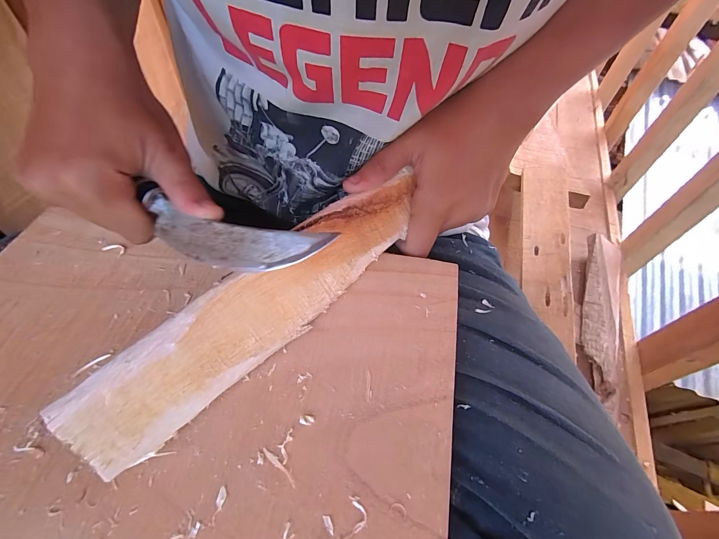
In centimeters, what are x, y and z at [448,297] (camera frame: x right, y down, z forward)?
(5.8, 1.8, 22.3)

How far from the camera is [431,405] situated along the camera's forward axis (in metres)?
0.183

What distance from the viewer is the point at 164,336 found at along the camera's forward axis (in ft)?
0.532

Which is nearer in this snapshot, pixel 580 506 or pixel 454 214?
pixel 580 506

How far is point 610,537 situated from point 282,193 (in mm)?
291

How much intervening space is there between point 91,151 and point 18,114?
0.254 metres

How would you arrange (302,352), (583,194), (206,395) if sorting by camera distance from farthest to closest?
1. (583,194)
2. (302,352)
3. (206,395)

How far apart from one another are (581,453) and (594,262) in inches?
17.39

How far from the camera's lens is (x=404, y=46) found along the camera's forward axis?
19.4 centimetres

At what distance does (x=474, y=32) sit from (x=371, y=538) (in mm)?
249

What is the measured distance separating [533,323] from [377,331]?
0.130m

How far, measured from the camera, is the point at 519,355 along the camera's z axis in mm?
222

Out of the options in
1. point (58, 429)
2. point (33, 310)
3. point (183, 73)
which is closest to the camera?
point (58, 429)

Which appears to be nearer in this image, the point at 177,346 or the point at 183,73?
the point at 177,346

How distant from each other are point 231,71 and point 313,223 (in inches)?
5.96

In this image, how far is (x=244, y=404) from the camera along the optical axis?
184mm

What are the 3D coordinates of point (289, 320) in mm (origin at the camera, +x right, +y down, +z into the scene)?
(-40, 29, 196)

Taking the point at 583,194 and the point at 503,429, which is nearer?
the point at 503,429

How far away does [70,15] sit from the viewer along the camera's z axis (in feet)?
0.628

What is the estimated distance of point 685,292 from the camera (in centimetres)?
132.9

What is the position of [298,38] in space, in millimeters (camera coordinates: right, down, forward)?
(-36, -134, 199)

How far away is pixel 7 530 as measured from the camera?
152 mm

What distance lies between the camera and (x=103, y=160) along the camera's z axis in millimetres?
172
